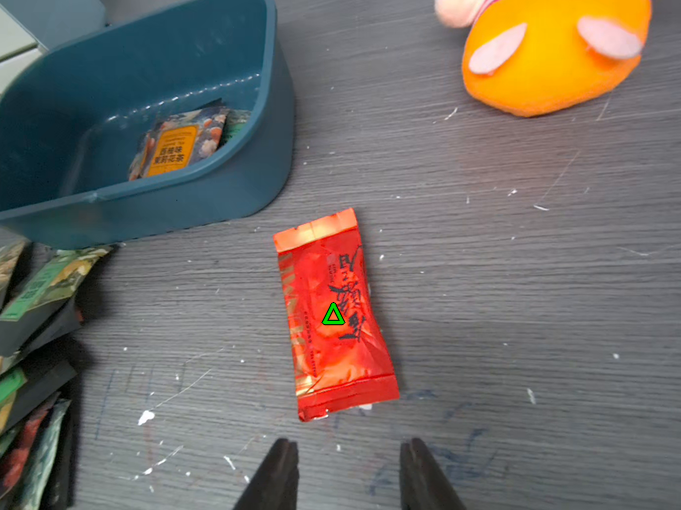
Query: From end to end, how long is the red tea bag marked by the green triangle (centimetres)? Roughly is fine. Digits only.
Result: 10
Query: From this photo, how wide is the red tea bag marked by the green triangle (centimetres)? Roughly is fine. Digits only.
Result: 5
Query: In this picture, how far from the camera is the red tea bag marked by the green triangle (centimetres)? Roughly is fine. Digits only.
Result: 18
